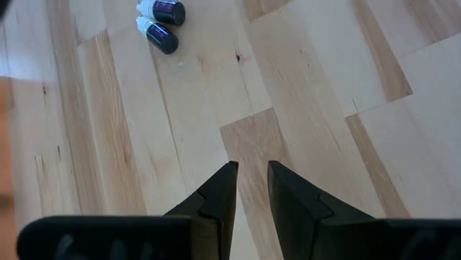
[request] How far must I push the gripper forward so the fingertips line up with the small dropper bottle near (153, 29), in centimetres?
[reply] Approx. 12.4 cm.
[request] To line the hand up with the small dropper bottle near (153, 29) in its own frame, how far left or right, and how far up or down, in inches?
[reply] It's 3.1 in to the left and 2.8 in up.
